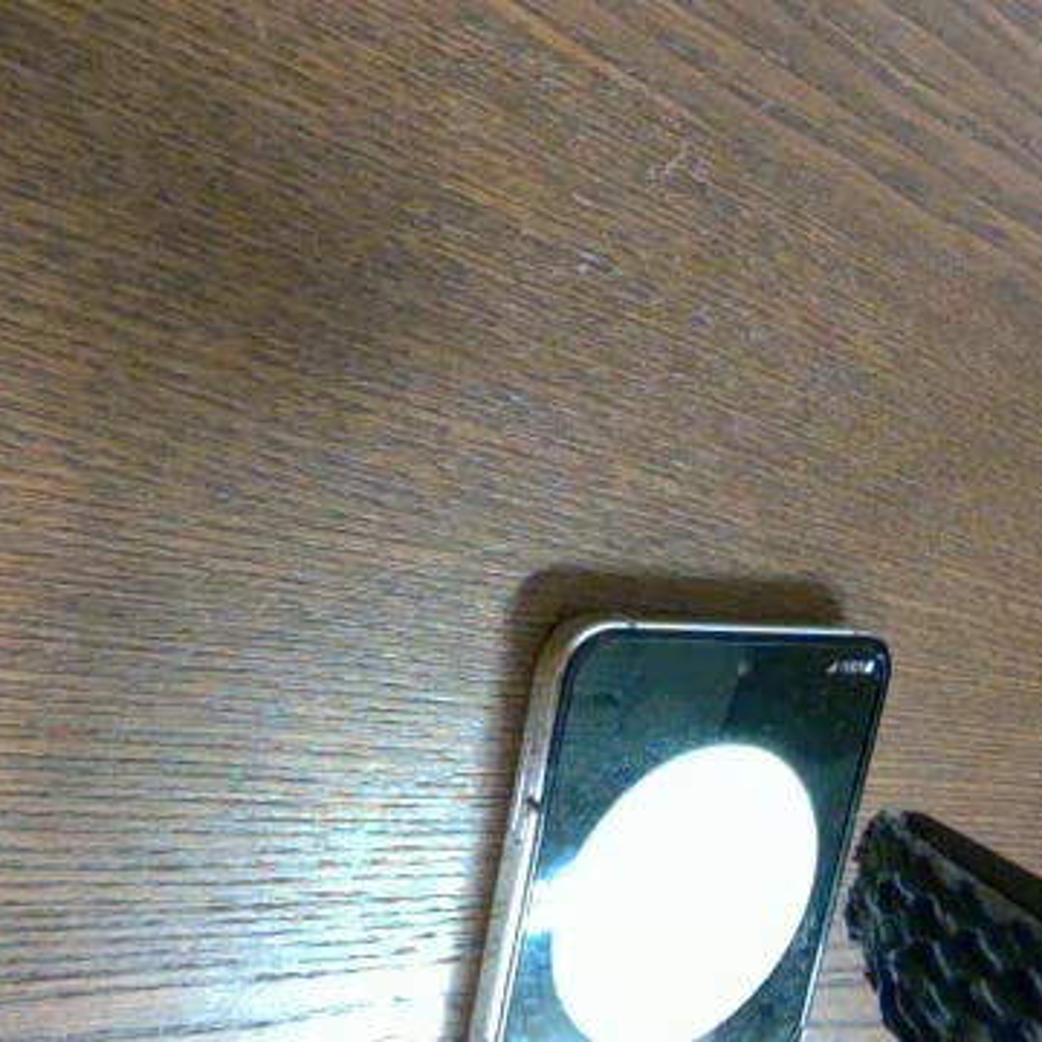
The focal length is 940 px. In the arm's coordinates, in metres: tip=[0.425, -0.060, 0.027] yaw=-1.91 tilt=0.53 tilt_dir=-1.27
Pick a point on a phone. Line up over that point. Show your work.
Phone: pixel (704, 722)
Going straight down, the gripper lands at: (305, 721)
Error right in the picture ≈ 0.066 m
Error up in the picture ≈ -0.007 m
Picture right, in the arm's axes = (cos(yaw), sin(yaw)) = (cos(-1.91), sin(-1.91)) = (-0.333, -0.943)
Picture up, in the arm's axes = (-sin(yaw), cos(yaw)) = (0.943, -0.333)
Move = error right × picture right + error up × picture up = 0.066 × (-0.333, -0.943) + (-0.007) × (0.943, -0.333) = (-0.029, -0.060) m
New position = tip + move = (0.425, -0.060) + (-0.029, -0.060) = (0.396, -0.120) m
Length of the move = √((-0.029)² + (-0.060)²) = 0.067 m
Lined up already (within 0.02 m)? 0.067 ≥ 0.02, so no
